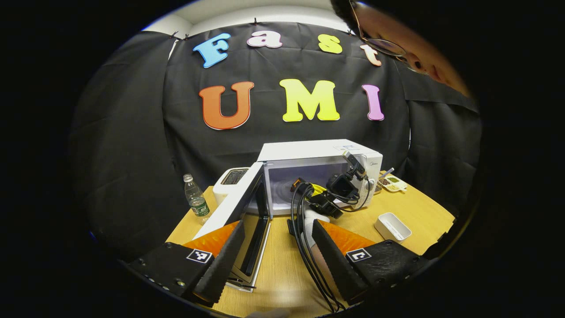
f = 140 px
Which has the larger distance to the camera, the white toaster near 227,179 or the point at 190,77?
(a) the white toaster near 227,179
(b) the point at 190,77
b
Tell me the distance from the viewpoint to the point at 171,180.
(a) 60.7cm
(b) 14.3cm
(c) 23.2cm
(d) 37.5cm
a
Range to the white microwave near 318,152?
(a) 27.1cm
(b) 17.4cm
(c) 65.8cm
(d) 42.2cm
d
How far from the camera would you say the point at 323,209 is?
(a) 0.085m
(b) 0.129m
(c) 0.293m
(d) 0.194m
c
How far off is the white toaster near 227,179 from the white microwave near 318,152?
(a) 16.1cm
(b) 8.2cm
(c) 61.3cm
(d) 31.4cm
d
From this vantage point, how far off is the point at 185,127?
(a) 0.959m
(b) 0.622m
b
